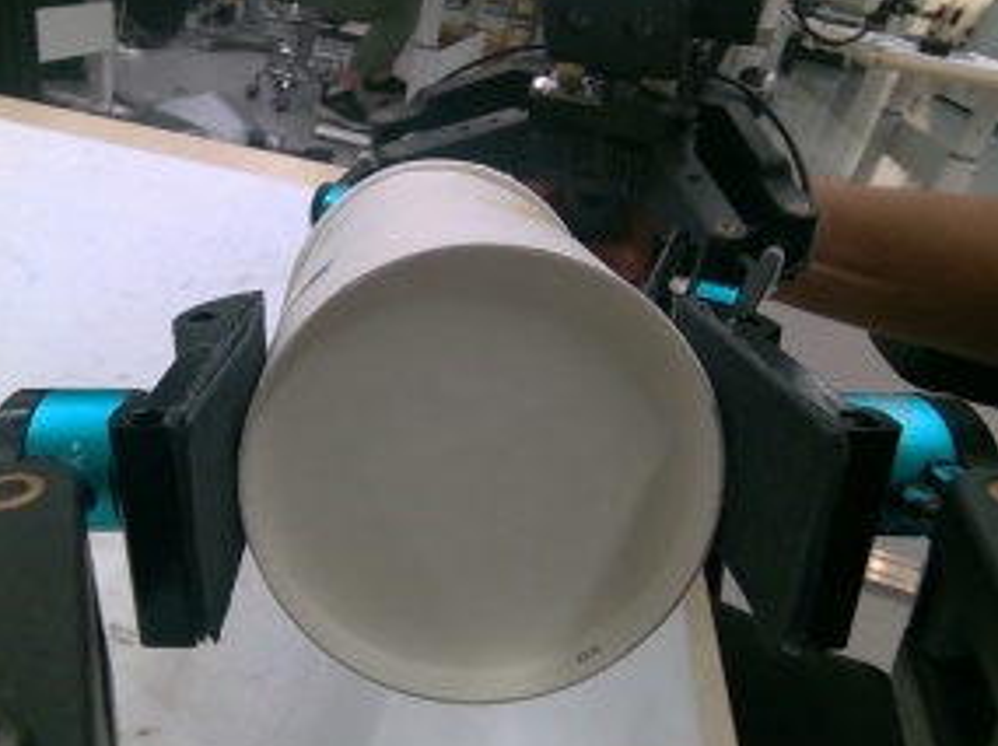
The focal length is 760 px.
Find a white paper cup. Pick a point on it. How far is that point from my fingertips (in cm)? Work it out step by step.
Where the fingertips would meet: pixel (464, 392), depth: about 11.4 cm
White paper cup: pixel (484, 457), depth: about 8.2 cm
Ahead = object depth - fingertip depth = 8.2 - 11.4 = -3.2 cm
Right of the fingertips: about 0.0 cm
Down from the fingertips: about 0.5 cm
Straight-line distance = sqrt(ahead^2 + right^2 + down^2) = sqrt((-3.2)^2 + 0.0^2 + 0.5^2) = 3.2 cm
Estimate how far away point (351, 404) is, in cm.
8.1
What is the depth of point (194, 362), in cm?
8.5
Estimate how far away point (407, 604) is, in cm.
8.5
